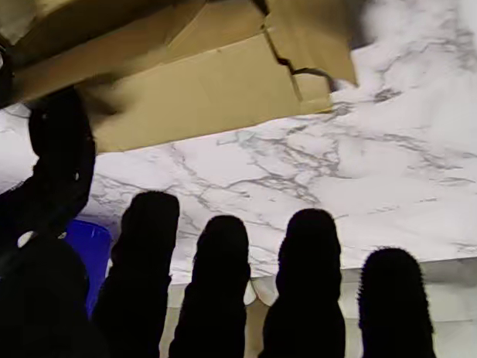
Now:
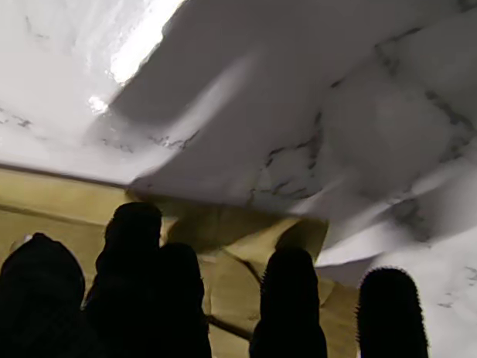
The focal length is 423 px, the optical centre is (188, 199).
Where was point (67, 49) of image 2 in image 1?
out of view
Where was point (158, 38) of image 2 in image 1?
out of view
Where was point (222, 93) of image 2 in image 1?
out of view
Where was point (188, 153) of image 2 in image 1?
out of view
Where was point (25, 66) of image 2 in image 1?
out of view
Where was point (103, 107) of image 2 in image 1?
out of view
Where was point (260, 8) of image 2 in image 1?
out of view
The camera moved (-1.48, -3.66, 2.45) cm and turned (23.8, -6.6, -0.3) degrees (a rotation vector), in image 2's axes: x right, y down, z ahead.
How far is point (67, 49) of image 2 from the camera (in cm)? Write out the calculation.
Match in image 1: out of view, so can't triangulate
Depth by eye ≈ 12.8 cm
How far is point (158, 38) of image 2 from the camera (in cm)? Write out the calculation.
Match in image 1: out of view, so can't triangulate
Depth by eye ≈ 12.0 cm
